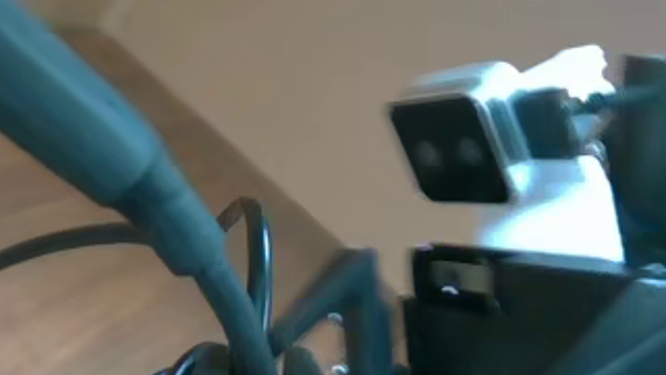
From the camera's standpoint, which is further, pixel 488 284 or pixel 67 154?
pixel 488 284

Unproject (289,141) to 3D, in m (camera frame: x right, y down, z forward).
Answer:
(-0.062, -0.064, 0.935)

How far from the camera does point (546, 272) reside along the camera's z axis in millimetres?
216

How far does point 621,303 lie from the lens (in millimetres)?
176

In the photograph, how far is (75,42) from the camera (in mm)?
907

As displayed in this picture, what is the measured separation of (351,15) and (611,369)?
0.740 meters

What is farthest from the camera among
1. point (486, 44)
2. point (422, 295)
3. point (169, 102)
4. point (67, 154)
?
point (169, 102)

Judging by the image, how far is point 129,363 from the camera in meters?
0.562

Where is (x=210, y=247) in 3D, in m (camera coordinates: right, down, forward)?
(-0.013, 0.006, 0.072)

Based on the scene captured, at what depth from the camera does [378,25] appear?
0.848 metres

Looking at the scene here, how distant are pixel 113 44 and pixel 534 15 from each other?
58.6cm

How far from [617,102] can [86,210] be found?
0.547 m

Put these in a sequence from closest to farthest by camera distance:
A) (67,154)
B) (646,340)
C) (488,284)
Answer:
(67,154) < (646,340) < (488,284)

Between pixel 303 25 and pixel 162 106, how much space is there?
0.229 meters

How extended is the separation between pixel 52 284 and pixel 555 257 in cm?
47.1

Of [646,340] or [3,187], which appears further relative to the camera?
[3,187]

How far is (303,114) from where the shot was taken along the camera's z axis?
0.916m

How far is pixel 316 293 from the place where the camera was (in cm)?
24.8

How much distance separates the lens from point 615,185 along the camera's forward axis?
0.254 m

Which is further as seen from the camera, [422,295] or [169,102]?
[169,102]

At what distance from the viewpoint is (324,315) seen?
247 mm

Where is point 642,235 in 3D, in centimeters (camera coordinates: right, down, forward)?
(10.9, 1.7, 25.4)

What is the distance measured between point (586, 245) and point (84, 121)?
21.5 centimetres
